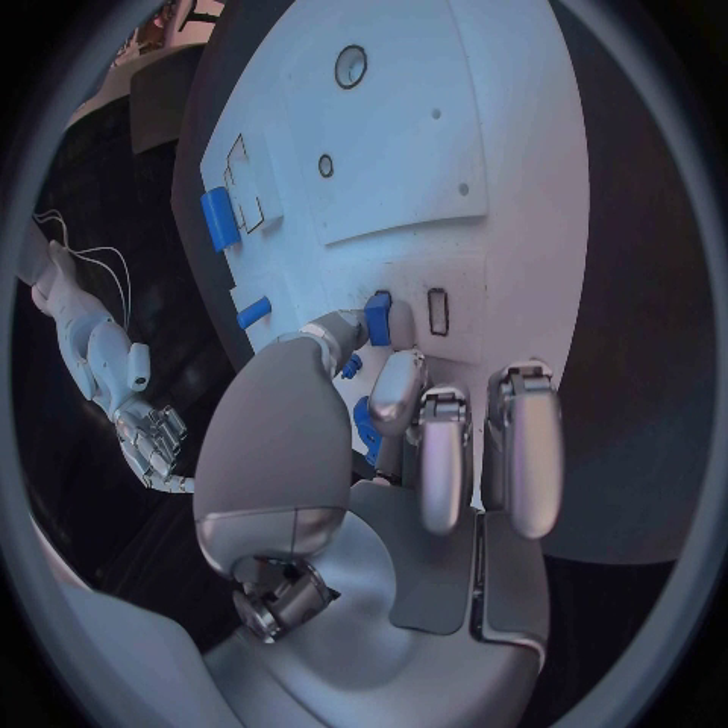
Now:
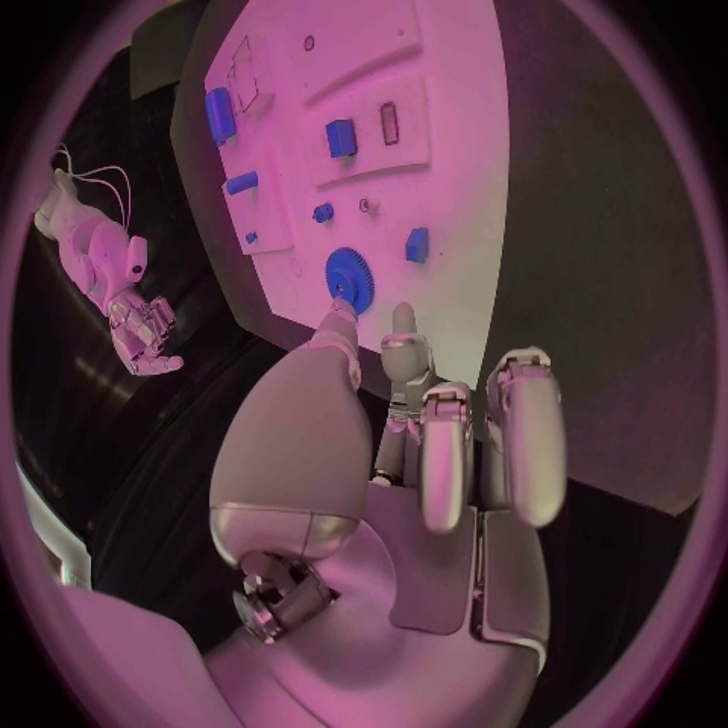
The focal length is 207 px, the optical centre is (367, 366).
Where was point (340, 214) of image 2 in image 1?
[370, 372]
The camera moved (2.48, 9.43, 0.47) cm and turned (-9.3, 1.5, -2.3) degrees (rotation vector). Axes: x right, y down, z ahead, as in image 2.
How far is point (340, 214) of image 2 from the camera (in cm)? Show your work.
In image 1: (370, 372)
Lens distortion: too large to triangulate
Estimated depth ~ 18.4 cm
